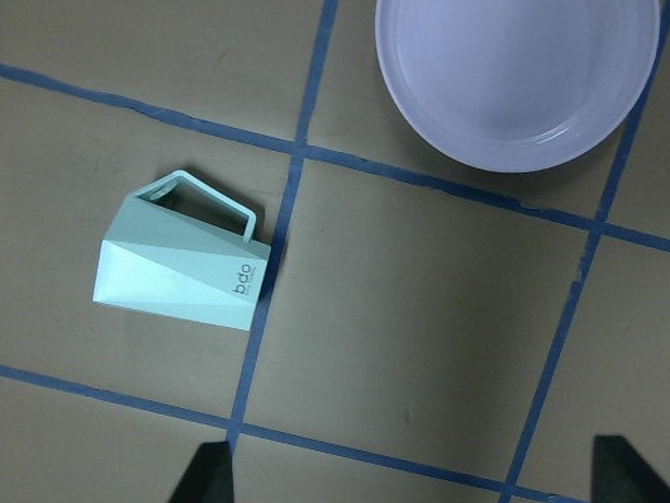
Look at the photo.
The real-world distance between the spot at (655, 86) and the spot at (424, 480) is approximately 0.371 meters.
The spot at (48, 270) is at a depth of 0.476 meters.
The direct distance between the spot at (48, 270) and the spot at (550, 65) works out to 0.417 meters.
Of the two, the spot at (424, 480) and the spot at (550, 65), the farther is the spot at (424, 480).
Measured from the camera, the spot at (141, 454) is 0.509 meters away.
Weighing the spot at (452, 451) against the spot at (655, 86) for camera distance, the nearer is the spot at (655, 86).
